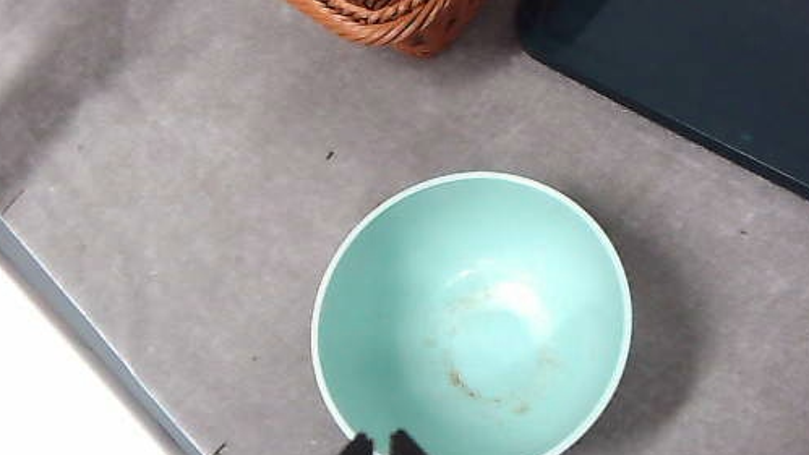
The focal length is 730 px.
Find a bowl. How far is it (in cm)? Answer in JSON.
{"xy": [470, 323], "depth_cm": 32.3}
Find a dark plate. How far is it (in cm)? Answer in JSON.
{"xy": [738, 26], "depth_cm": 32.3}
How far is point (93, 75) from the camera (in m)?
0.461
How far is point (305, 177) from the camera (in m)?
0.381
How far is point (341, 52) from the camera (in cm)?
40.0
